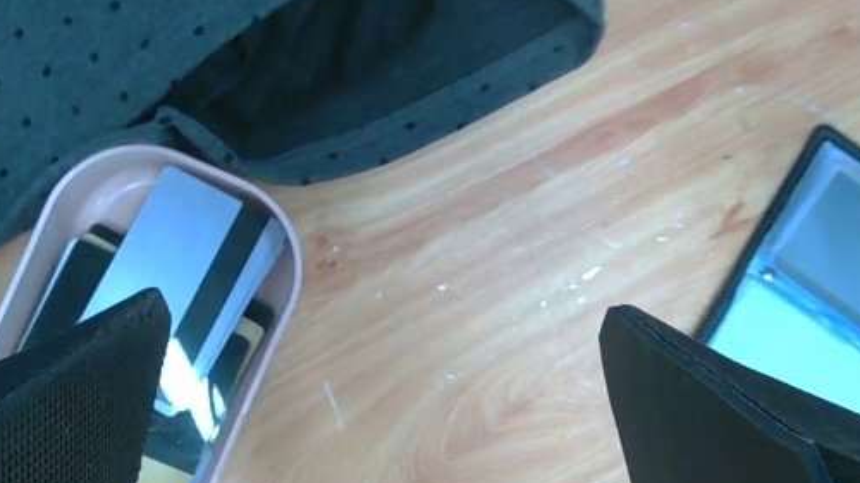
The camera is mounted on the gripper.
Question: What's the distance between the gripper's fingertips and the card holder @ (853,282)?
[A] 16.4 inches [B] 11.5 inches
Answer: B

